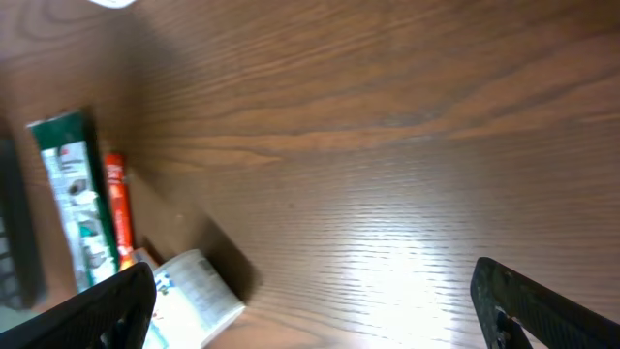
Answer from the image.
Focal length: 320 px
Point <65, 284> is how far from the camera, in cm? About 56.3 centimetres from the camera.
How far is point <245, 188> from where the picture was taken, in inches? Its depth is about 12.6 inches.
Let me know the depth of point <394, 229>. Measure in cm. I'd say 25.2 centimetres.
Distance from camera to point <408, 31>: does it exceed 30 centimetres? no
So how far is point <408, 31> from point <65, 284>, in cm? approx 68.4 centimetres
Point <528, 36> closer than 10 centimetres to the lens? no
